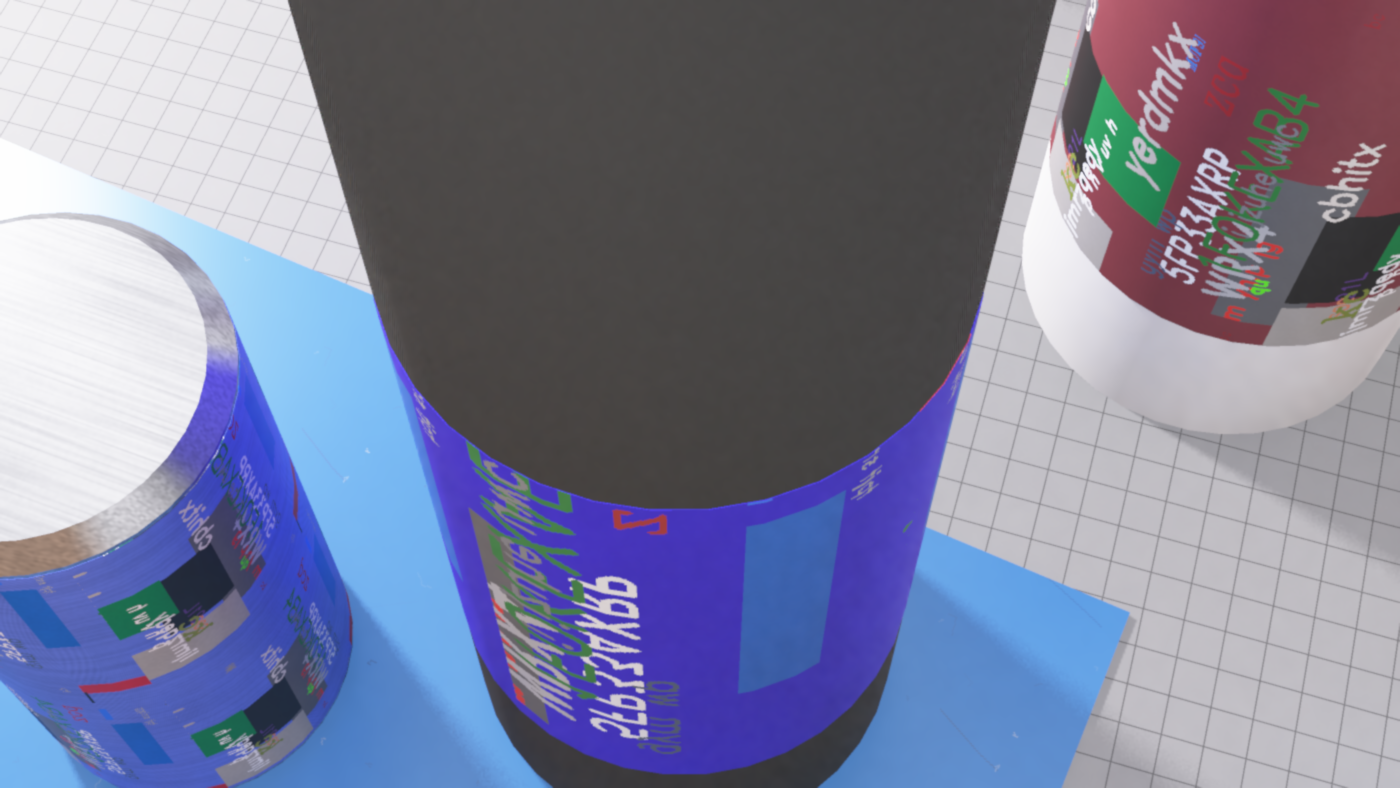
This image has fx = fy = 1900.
In this photo, of the can near (151, 519) and the spot at (1057, 62), the one closer to the camera is the can near (151, 519).
The z-distance from the camera to the spot at (209, 764) is 372 mm.
The spot at (5, 649) has a depth from the camera of 316 mm.
From where the picture was taken, the spot at (731, 575) is about 271 mm away.
The distance from the can near (151, 519) to the spot at (1057, 62) is 279 mm.
A straight line from the spot at (2, 126) to the spot at (731, 575) would be 284 mm long.
In this image, the depth of the spot at (619, 701) is roughly 320 mm.
